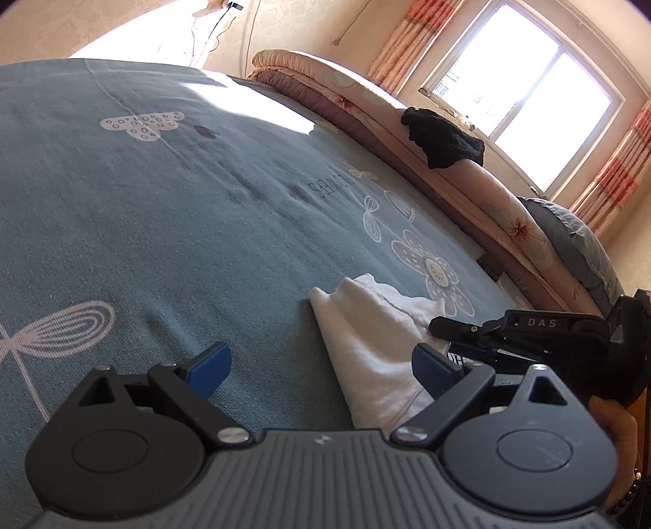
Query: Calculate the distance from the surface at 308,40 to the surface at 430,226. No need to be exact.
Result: 1806 mm.
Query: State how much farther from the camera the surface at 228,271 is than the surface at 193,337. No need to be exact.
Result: 51 mm.
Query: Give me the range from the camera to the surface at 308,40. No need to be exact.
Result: 1602 mm.
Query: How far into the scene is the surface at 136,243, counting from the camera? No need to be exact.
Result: 185 mm.
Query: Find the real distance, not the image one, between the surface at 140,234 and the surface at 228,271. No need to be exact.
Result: 73 mm.
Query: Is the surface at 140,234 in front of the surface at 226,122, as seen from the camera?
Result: Yes.
